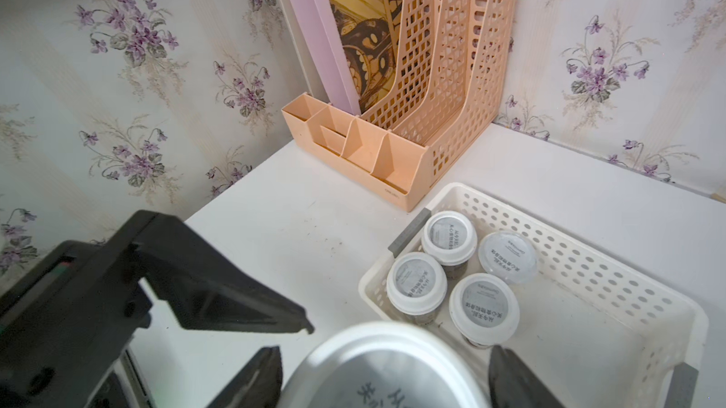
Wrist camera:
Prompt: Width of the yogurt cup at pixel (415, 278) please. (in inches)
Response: 2.7 in

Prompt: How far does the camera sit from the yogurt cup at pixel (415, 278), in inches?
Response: 14.6 in

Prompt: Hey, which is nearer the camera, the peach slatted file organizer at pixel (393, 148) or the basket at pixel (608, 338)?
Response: the basket

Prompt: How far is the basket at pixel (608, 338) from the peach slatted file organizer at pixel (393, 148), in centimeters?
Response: 38.4 cm

